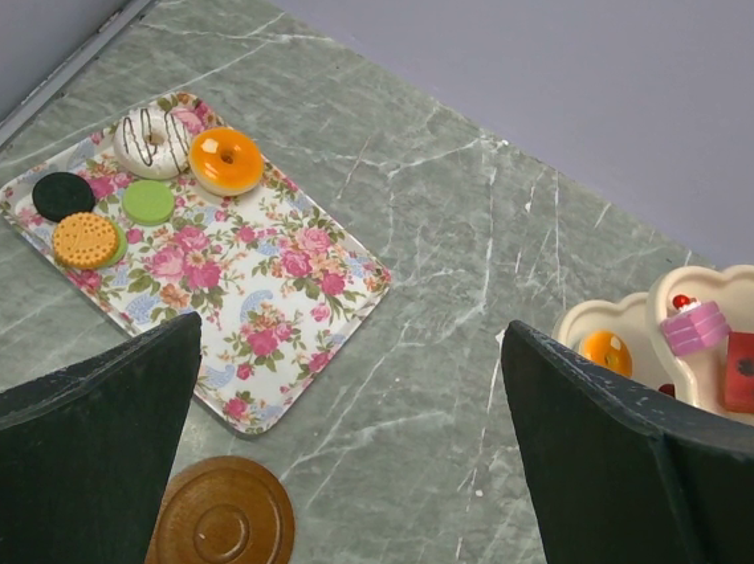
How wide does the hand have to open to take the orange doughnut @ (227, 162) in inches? 2.7 inches wide.
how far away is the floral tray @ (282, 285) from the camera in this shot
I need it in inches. Close to 19.3 inches.
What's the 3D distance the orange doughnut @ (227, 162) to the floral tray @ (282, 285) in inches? Roughly 5.2 inches in a straight line.
